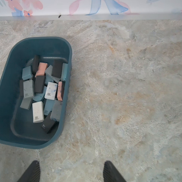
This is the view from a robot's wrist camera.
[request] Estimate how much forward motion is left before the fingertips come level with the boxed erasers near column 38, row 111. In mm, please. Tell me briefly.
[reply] About 190 mm along the axis.
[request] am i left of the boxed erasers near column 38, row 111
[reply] no
